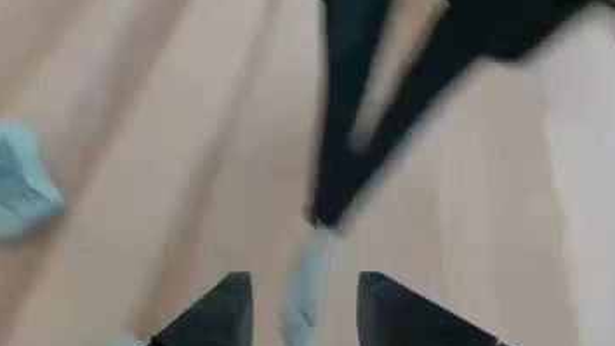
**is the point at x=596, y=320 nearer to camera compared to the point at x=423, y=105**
No.

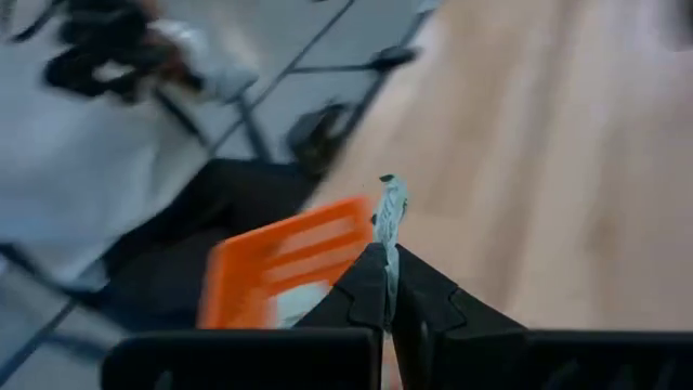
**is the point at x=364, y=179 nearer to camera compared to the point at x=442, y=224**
No.

